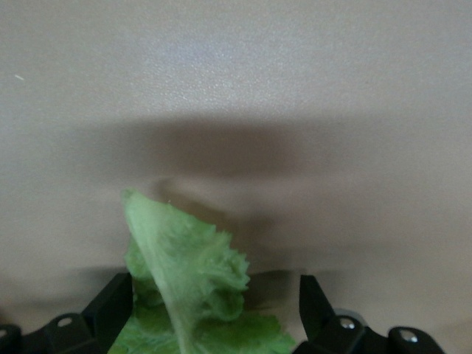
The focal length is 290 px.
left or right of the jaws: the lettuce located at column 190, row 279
left
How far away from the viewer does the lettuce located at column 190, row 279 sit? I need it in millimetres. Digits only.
130
